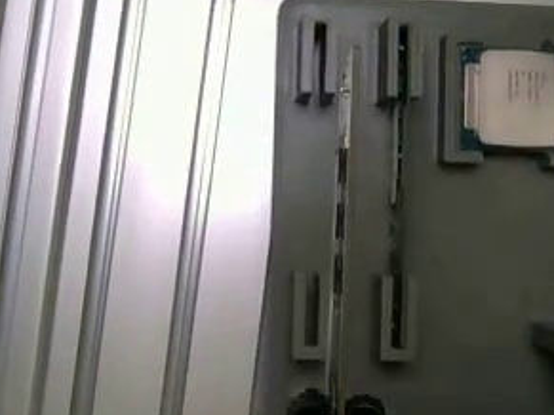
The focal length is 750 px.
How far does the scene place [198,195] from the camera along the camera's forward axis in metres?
0.334

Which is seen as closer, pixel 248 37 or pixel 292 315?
pixel 292 315

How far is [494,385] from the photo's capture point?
12.90 inches

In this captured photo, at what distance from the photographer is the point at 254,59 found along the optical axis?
0.335 metres

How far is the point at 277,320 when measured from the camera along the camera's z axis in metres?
0.326

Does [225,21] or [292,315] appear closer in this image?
[292,315]

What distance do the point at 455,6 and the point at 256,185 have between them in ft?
0.393

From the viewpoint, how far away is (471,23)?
33.2 centimetres

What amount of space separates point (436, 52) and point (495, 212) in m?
0.075

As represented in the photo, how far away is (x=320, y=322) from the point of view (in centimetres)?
30.8

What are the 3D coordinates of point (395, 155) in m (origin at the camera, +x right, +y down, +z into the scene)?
(0.051, -0.023, 0.323)

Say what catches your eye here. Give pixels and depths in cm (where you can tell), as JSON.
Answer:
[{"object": "processor chip", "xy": [516, 101], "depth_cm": 32.1}, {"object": "ram", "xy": [336, 216]}]

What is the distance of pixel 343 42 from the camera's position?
32.9 centimetres

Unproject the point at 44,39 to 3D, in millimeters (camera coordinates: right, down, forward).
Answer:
(-103, -75, 332)

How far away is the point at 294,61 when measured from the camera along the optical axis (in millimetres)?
324

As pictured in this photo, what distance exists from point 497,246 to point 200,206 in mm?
132

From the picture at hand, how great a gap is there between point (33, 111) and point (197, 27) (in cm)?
8.1
